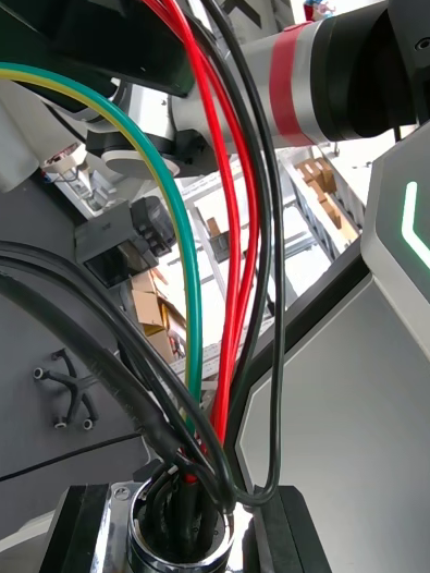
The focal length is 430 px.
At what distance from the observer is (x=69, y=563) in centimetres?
7.9

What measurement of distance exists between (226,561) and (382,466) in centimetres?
8.4

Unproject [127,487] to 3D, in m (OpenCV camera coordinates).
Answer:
(-0.022, 0.050, 0.102)

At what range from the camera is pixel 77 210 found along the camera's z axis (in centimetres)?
281.1

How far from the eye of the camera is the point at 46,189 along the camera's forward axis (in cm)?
252.2

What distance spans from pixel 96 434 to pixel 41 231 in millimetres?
1098

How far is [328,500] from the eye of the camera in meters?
0.154

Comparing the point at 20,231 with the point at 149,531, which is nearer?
the point at 149,531

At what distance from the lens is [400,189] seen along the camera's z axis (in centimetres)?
17.2

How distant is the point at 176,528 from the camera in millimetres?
87

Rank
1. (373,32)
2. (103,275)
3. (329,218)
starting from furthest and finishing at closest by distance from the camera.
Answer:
(329,218)
(103,275)
(373,32)

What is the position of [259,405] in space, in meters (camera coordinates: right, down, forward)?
(0.019, 0.052, 0.185)

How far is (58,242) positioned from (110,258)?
0.379m

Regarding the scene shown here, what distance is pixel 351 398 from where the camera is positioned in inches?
6.43

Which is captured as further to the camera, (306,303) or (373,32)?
(373,32)

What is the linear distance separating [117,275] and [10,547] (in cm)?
258.5

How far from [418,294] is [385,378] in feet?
0.108

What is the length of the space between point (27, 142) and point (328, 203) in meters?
2.594

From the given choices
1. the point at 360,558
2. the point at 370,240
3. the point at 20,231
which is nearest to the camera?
the point at 360,558

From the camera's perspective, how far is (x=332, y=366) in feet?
0.563

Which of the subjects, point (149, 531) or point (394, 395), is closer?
point (149, 531)

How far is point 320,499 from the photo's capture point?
0.512ft

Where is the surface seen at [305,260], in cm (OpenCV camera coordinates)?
(74.9, -20.9, 361.9)
